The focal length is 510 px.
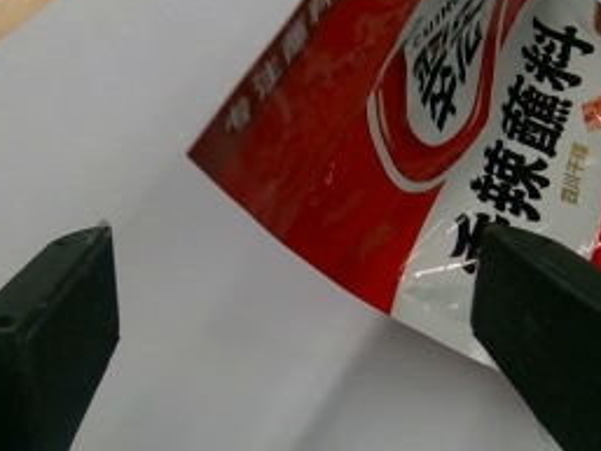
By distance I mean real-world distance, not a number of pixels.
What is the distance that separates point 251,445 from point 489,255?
13.7cm

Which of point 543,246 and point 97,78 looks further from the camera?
point 97,78

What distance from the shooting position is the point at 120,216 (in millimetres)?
256

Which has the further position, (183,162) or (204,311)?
(183,162)

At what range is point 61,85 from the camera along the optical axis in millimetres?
311

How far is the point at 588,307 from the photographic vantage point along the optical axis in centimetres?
7.6

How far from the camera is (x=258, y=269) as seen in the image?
23.7 centimetres

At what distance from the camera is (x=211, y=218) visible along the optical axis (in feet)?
0.831

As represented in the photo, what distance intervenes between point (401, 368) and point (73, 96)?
24.9 centimetres

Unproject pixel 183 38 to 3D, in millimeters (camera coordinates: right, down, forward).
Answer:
(-78, -124, 329)

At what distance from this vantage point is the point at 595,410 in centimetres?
7.5

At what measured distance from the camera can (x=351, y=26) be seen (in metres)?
0.126

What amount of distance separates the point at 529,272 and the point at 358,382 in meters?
0.134

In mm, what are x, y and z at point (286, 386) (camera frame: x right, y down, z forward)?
(-6, 66, 208)

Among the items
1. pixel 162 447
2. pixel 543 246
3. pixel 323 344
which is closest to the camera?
pixel 543 246

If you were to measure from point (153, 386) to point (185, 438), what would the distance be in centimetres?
2.6

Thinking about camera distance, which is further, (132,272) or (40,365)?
(132,272)

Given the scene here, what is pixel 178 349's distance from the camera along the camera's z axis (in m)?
0.218

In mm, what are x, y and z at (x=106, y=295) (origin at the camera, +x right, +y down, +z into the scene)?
(-35, 12, 87)

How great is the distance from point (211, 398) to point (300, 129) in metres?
0.132

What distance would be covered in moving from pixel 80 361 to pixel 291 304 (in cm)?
15.5

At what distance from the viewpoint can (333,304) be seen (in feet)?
0.744

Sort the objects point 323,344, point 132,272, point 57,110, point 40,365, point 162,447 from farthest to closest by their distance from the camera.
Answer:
1. point 57,110
2. point 132,272
3. point 323,344
4. point 162,447
5. point 40,365
